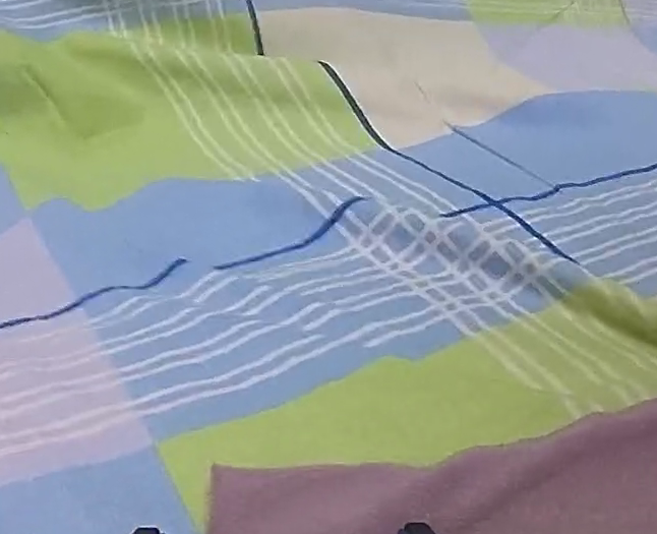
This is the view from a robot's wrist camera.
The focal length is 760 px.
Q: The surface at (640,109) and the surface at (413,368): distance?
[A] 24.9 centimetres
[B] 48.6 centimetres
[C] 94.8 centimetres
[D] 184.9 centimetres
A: [A] 24.9 centimetres
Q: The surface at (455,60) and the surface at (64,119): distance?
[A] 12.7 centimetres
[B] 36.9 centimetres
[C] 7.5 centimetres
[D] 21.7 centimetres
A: [D] 21.7 centimetres
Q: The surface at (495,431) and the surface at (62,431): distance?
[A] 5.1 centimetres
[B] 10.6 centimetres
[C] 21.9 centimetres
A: [B] 10.6 centimetres
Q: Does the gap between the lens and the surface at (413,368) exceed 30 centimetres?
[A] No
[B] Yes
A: [A] No
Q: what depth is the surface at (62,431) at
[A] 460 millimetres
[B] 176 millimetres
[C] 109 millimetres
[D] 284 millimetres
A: [B] 176 millimetres
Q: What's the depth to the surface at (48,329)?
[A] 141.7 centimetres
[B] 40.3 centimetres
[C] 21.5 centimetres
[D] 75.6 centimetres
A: [C] 21.5 centimetres
